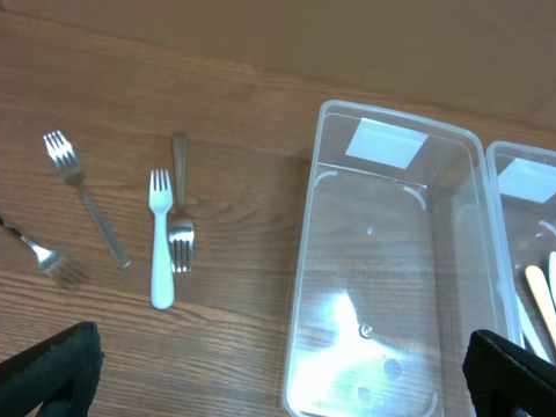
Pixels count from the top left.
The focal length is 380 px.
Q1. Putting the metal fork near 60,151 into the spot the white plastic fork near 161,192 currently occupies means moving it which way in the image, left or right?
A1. right

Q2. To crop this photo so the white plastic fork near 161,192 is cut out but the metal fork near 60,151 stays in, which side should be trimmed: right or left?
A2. right

